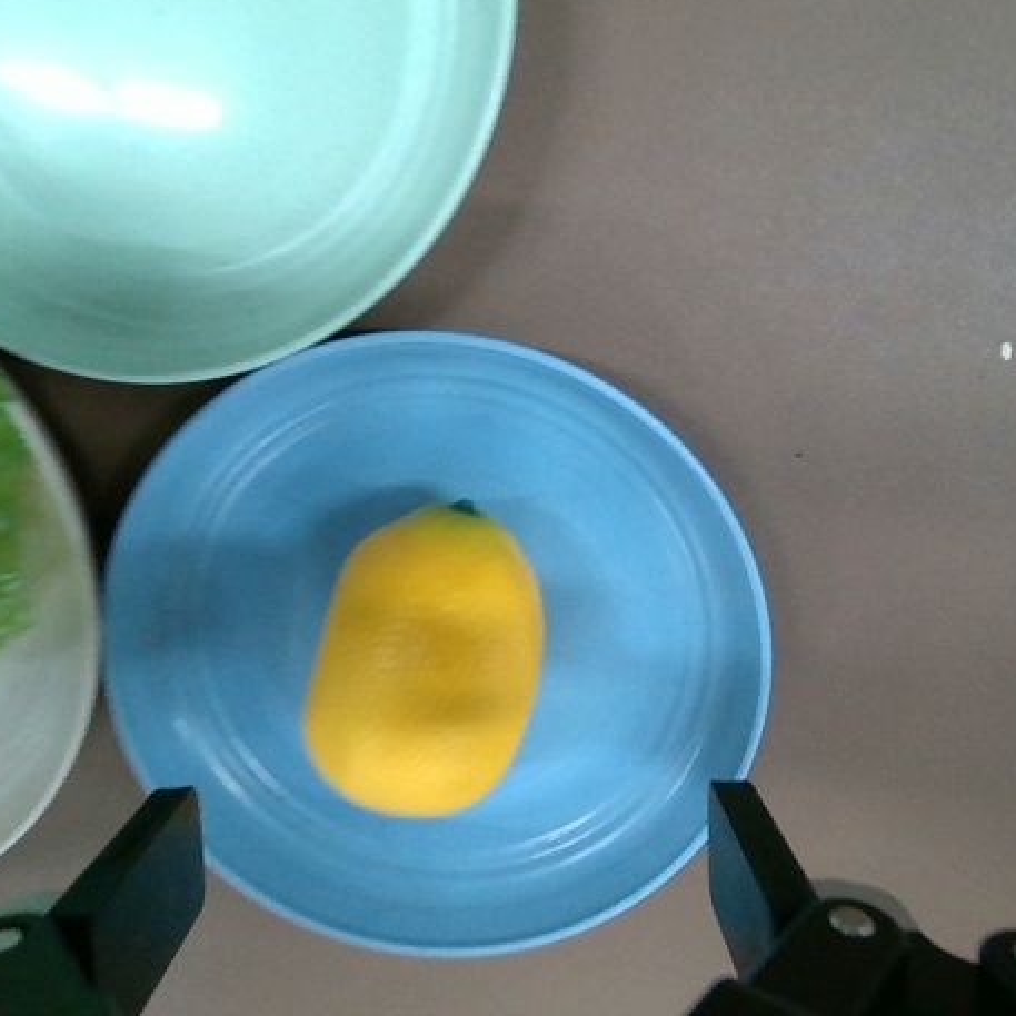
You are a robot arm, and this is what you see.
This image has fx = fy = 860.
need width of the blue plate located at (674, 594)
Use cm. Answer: 19.6cm
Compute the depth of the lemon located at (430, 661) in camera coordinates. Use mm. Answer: 217mm
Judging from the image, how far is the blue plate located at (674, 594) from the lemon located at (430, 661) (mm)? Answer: 80mm
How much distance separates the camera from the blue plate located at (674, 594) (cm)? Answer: 25.6cm
